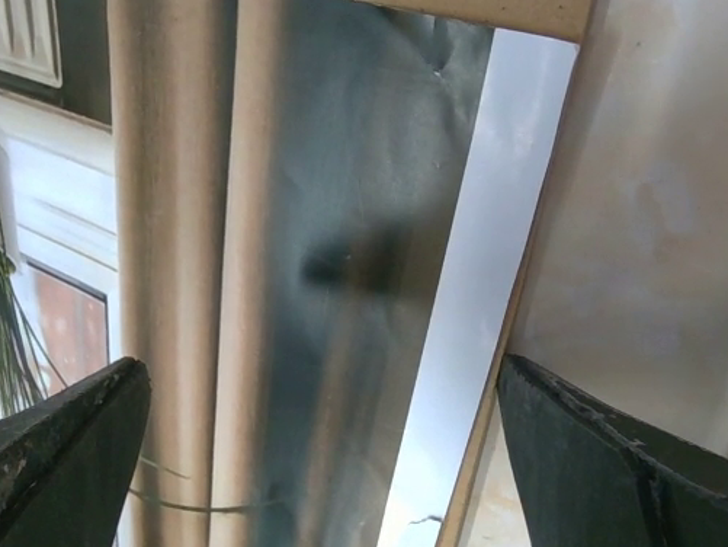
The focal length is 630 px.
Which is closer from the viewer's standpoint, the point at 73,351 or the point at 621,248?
the point at 621,248

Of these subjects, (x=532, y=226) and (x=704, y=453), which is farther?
(x=532, y=226)

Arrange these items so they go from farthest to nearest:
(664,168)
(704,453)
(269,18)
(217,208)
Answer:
(217,208) > (269,18) > (664,168) > (704,453)

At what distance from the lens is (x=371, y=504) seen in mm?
189

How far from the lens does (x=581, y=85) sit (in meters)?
0.123

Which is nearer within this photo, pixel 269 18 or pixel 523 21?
pixel 523 21

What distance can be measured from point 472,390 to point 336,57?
0.285ft

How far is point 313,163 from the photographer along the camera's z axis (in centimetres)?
15.8

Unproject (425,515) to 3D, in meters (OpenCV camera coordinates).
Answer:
(0.017, 0.069, 0.180)

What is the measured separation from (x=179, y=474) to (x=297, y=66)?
159 mm

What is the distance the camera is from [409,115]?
141 millimetres

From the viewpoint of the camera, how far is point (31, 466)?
0.288 feet

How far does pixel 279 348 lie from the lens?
7.30 inches

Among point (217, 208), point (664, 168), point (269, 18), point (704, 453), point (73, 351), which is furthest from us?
point (73, 351)

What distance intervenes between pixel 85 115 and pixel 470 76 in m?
0.126

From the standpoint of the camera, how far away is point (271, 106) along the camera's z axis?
0.520ft

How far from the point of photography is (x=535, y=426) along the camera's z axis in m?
0.124

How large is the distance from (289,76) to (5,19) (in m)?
0.113

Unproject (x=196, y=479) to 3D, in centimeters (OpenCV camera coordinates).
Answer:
(-6.2, 7.6, 22.8)

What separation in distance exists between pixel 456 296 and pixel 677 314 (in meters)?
0.047

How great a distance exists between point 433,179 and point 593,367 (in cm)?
5.5

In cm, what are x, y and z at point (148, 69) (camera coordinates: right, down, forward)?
(-6.0, -5.7, 17.4)

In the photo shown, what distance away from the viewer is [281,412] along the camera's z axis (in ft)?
0.637
